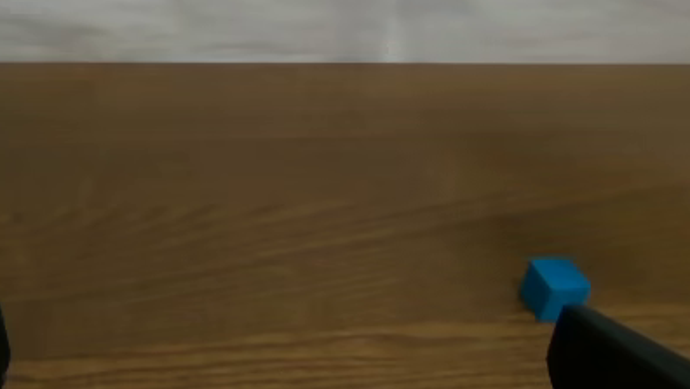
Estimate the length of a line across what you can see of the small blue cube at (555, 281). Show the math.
Actual size ≈ 3.7 cm
Opposite edges: (527, 304), (575, 266)
Apparent size = √((575 - 527)² + (304 - 266)²) = 61 px
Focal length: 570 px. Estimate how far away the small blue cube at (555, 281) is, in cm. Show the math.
Depth = focal length · actual size / apparent size = 570 · 3.7 / 61 = 34.6 cm
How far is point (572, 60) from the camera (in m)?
0.72
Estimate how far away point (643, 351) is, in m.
0.07
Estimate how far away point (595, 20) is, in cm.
69.6
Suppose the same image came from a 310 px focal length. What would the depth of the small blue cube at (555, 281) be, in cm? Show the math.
Depth = focal length · actual size / apparent size = 310 · 3.7 / 61 = 18.8 cm
